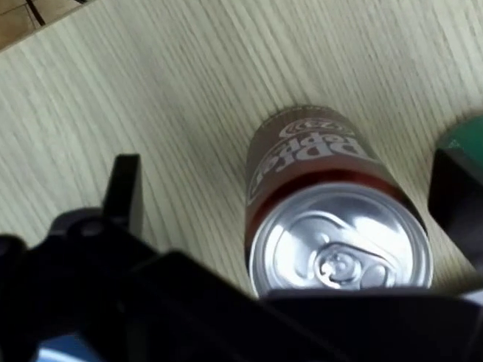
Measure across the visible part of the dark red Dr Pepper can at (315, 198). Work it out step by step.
Real span ~ 4.9 cm
Endpoints: (246, 202), (406, 194)
Span in the image = sqrt((406 - 246)**2 + (202 - 194)**2) = 160 px
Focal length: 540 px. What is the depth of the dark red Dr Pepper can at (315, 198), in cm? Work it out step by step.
Depth = focal length * real span / span in the image = 540 * 4.9 / 160 = 16.5 cm
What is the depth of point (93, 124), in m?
0.276
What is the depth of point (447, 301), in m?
0.096
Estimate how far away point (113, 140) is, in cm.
27.7
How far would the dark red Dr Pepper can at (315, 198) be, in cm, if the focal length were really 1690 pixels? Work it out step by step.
Depth = focal length * real span / span in the image = 1690 * 4.9 / 160 = 51.8 cm
